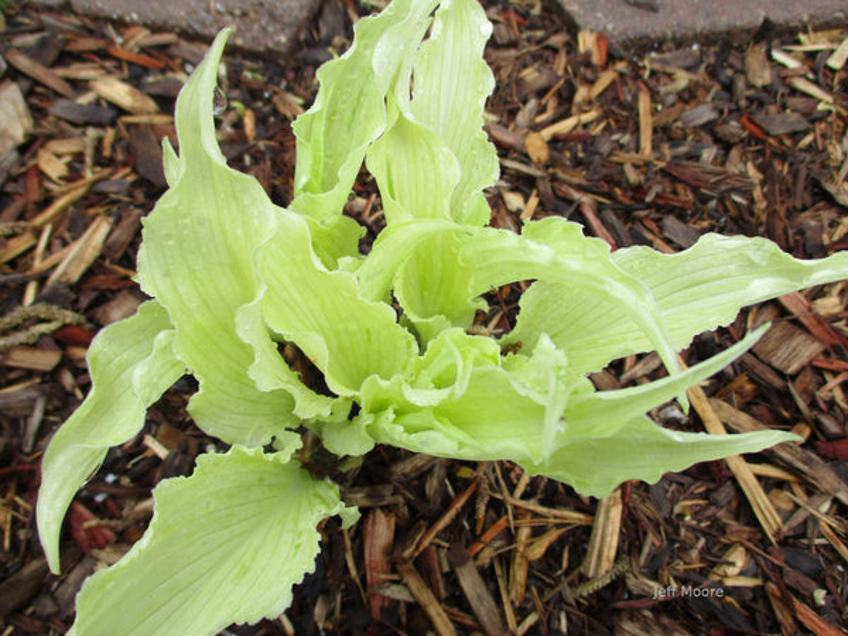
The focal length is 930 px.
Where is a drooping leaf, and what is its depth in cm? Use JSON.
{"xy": [540, 414], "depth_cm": 29.6}
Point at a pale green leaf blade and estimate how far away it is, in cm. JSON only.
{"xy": [212, 269], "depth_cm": 31.9}
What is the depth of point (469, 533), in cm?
42.3
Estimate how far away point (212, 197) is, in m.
0.31
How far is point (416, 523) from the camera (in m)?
0.42
